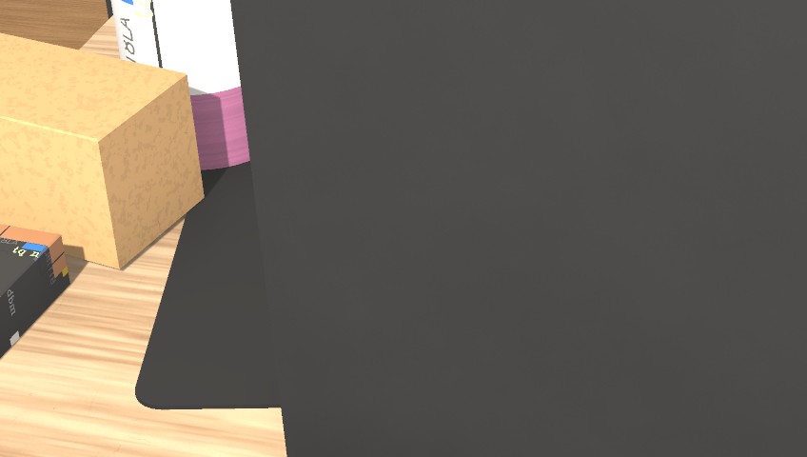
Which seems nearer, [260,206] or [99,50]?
[260,206]

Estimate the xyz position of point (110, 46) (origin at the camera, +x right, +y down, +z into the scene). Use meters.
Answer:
(-0.156, -0.097, 1.070)

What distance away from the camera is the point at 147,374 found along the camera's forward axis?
81.1 centimetres

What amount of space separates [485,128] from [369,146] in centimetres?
4.3

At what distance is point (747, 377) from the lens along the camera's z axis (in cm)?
64.9

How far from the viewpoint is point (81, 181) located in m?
0.861

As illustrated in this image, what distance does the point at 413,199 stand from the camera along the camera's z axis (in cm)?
66.3

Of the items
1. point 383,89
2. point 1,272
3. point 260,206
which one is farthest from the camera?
point 1,272

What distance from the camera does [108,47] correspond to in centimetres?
106.9

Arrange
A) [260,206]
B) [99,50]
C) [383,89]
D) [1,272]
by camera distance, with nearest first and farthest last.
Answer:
[383,89]
[260,206]
[1,272]
[99,50]

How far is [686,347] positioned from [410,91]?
0.399 feet

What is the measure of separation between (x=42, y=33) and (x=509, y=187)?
77.24 inches

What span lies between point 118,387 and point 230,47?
0.187m

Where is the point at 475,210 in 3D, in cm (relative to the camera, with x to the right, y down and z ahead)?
(2.3, -0.6, 65.5)

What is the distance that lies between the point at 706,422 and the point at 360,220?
133 mm

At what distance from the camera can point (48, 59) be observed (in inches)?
35.84

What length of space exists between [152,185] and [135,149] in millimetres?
24

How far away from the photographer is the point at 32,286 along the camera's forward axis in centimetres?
84.5

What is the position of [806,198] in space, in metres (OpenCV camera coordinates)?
(0.121, -0.009, 0.606)

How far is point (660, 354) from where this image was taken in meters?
0.657

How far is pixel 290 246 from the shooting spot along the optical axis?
69.4 centimetres

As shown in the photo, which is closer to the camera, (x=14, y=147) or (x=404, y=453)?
(x=404, y=453)

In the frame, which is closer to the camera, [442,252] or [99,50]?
[442,252]
